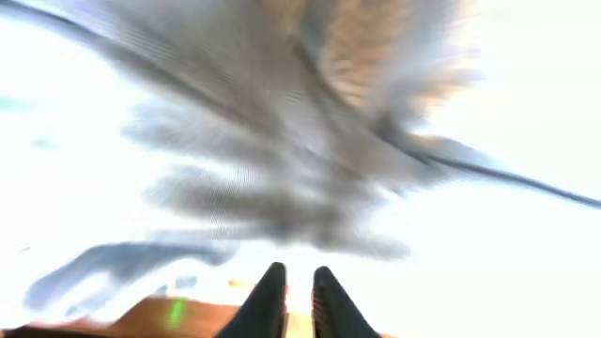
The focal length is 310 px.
[INFO] direct distance the point at (421, 248)–the point at (537, 92) (cm): 7
[INFO] the point at (478, 288)/the point at (472, 134) closer to camera: point at (472, 134)
[INFO] the point at (472, 134) distance from the point at (391, 272) (cm): 7
